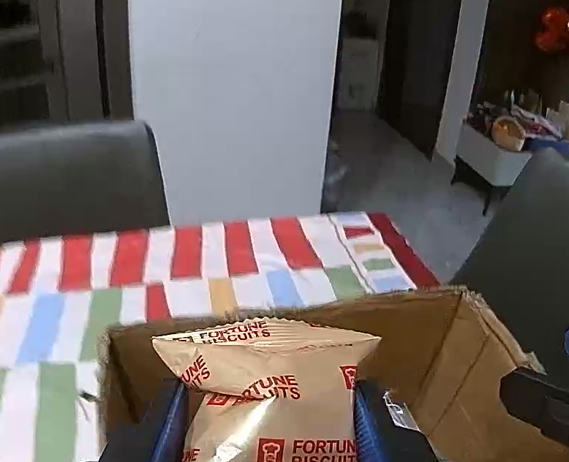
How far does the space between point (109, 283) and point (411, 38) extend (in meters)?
3.006

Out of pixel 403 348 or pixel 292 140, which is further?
pixel 292 140

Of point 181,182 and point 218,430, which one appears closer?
point 218,430

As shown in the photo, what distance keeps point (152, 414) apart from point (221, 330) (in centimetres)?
3.1

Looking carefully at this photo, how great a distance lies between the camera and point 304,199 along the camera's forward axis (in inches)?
59.83

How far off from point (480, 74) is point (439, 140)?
56.0 cm

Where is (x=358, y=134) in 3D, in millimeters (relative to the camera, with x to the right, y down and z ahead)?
(510, -672, 3056)

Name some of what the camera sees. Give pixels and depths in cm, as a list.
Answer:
- open cardboard box (449,358): 29.7 cm

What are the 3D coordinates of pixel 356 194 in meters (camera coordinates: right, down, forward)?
(0.369, -0.192, 2.288)

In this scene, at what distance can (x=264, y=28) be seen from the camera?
1170 mm

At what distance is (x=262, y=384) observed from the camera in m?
0.097

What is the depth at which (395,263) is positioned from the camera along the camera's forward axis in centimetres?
55.0

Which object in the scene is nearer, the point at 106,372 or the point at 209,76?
the point at 106,372

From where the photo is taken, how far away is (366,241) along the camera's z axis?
58.5 cm

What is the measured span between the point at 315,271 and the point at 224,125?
881mm

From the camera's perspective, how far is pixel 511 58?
2.136 meters

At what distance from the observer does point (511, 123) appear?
6.605ft

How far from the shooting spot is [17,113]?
279.4cm
